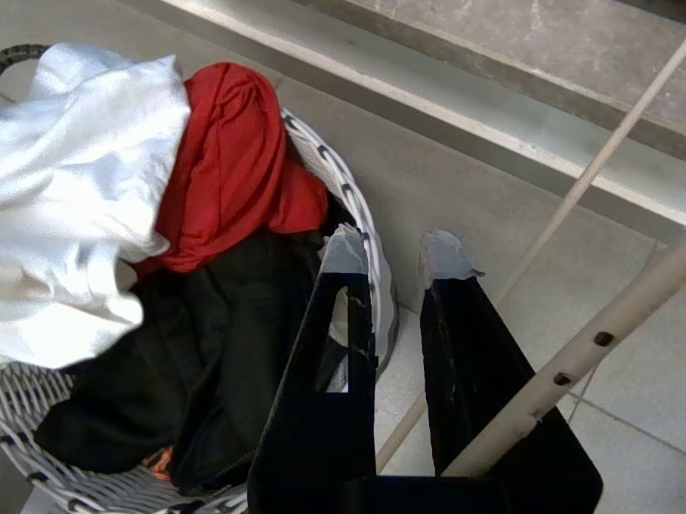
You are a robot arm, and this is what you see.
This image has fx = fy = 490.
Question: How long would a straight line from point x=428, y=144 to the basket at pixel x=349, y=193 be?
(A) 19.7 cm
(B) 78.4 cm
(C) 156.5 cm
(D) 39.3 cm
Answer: (D)

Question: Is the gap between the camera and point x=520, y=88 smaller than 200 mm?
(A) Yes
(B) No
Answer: (B)

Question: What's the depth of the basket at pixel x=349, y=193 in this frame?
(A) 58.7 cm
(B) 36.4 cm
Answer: (B)

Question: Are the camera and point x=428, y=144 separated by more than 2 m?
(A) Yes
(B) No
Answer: (B)

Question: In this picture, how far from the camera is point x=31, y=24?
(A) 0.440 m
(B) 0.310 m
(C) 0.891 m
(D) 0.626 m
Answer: (C)

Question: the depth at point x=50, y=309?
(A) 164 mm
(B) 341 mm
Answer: (B)

